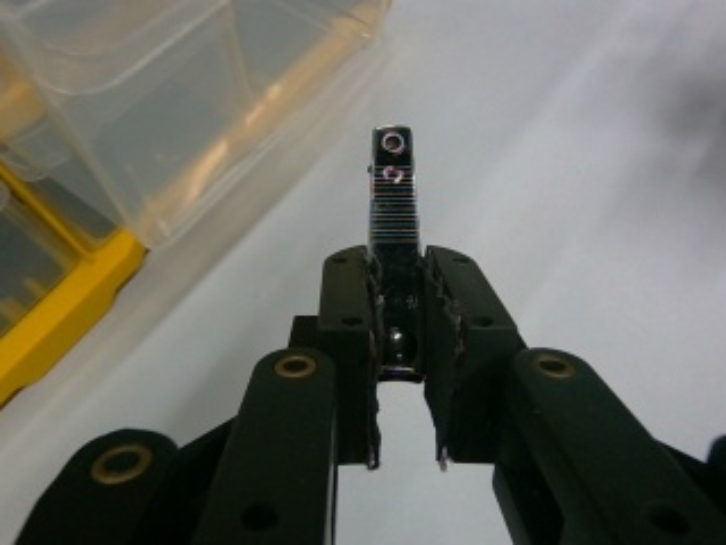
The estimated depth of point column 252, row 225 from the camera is 11.0 inches.
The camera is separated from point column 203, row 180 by 10.7 inches.
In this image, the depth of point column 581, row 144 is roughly 12.3 inches.
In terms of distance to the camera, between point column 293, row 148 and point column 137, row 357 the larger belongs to point column 293, row 148.
